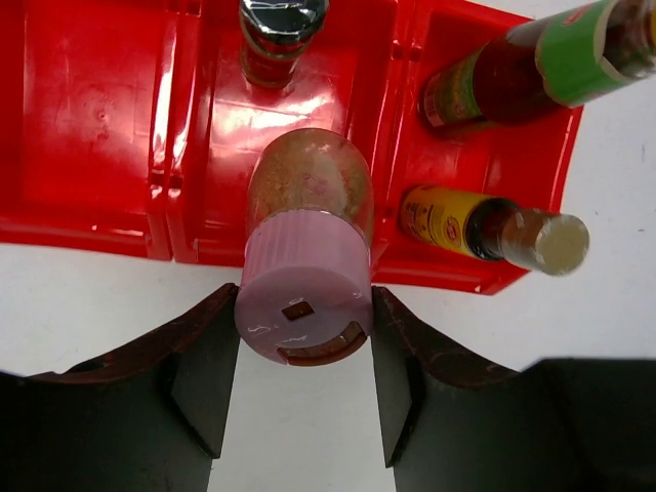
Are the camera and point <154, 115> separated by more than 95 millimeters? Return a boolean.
true
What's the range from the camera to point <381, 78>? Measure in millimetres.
228 millimeters
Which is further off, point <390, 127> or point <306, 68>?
point <306, 68>
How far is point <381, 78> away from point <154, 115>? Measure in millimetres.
126 millimeters
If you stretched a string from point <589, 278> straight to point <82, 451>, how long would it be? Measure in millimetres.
414 millimeters
